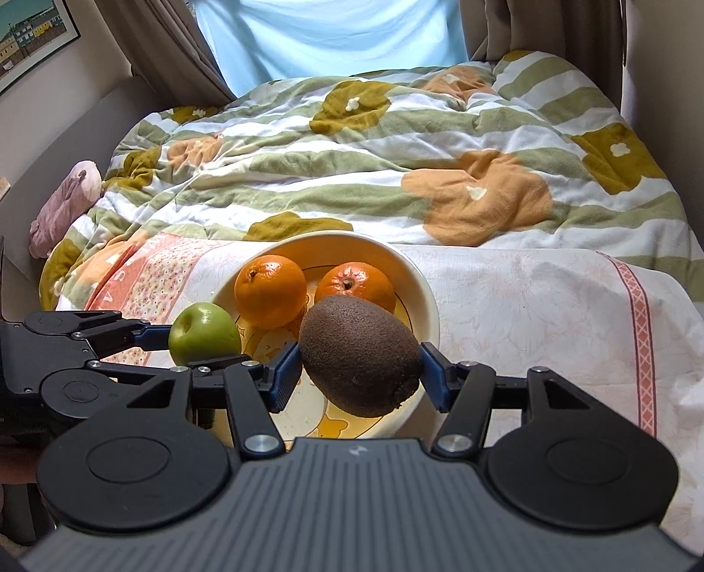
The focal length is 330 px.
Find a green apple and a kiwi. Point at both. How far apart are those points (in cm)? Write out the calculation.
Green apple: at (203, 332), depth ≈ 18.8 cm
Kiwi: at (360, 354), depth ≈ 11.7 cm
Gap across the image ≈ 9.7 cm
Depth gap = 18.8 - 11.7 = 7.1 cm
Distance = √(gap across the image² + depth gap²) = √(9.7² + 7.1²) = 12.0 cm
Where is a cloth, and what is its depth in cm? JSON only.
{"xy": [79, 191], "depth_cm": 82.6}
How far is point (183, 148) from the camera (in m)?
1.01
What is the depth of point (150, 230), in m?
0.85
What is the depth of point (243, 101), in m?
1.24
